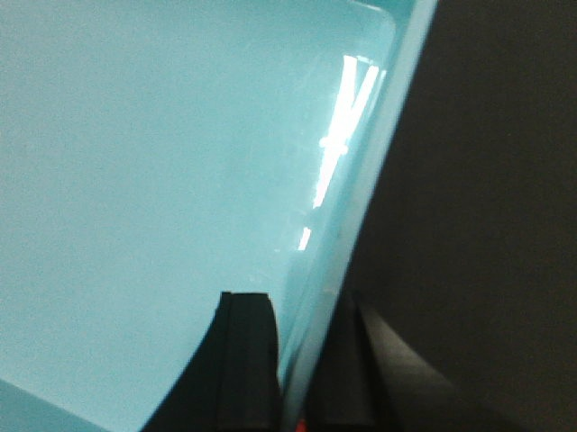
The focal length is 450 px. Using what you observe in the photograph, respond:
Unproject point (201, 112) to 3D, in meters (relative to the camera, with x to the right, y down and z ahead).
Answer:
(-0.040, -0.041, 0.205)

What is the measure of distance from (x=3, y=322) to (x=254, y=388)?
186mm

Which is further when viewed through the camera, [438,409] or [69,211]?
[69,211]

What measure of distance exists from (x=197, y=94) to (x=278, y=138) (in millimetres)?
43

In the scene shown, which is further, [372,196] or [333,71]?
[372,196]

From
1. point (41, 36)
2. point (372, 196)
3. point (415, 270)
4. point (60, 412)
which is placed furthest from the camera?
point (415, 270)

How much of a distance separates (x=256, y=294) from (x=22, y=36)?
19.9 centimetres

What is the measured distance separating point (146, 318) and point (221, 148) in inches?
3.27

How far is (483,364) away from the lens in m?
0.382

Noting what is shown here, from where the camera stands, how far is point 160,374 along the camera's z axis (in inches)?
7.78

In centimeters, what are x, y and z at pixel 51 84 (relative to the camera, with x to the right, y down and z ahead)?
(-11.3, -5.7, 21.6)

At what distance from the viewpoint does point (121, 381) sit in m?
0.198

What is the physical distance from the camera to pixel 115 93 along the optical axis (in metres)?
0.211

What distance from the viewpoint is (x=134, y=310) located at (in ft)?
0.655

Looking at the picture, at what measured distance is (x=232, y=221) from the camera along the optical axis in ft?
0.653

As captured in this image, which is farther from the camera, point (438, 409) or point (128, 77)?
point (128, 77)

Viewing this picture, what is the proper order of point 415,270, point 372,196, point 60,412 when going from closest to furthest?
1. point 60,412
2. point 372,196
3. point 415,270

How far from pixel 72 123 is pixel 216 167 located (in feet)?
0.239

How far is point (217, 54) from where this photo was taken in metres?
0.207

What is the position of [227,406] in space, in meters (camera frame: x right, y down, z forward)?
(-0.009, 0.031, 0.068)

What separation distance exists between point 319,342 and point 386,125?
0.449ft

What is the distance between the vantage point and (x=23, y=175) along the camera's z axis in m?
0.211

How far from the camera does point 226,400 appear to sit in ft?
0.228
